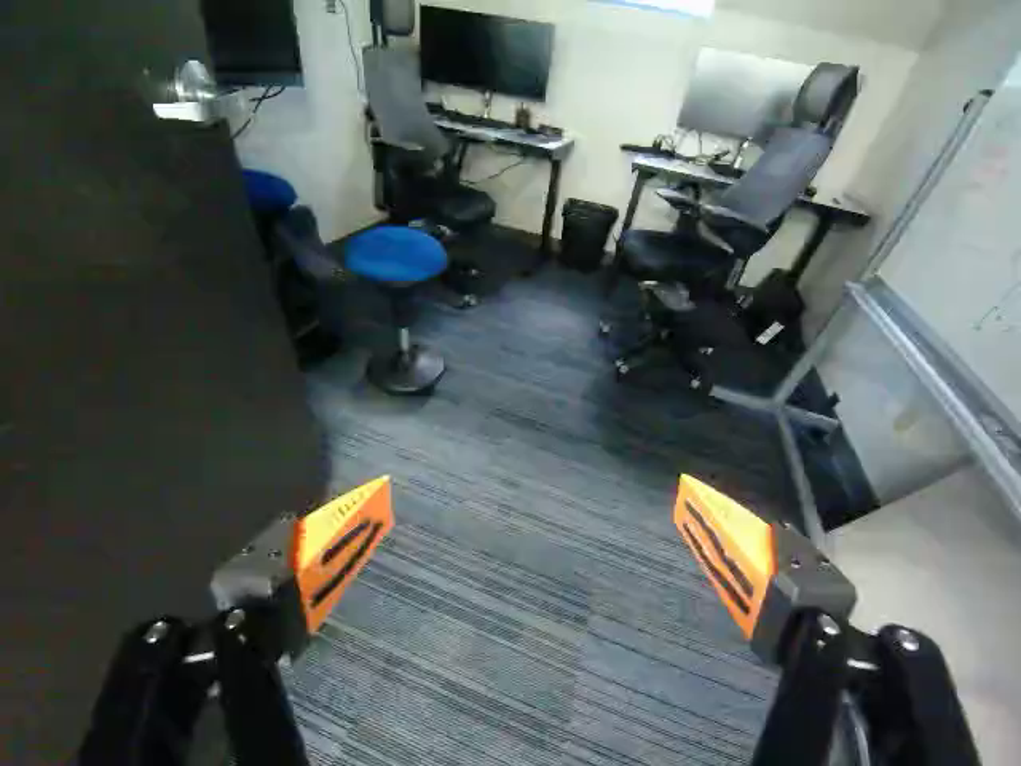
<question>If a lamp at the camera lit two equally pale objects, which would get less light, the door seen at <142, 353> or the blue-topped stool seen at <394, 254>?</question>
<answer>the blue-topped stool</answer>
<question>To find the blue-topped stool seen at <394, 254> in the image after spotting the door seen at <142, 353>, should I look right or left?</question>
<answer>right</answer>
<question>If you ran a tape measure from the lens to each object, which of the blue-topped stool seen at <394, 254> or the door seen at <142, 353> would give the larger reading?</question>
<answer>the blue-topped stool</answer>
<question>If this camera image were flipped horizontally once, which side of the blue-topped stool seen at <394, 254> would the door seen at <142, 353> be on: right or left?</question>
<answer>right</answer>
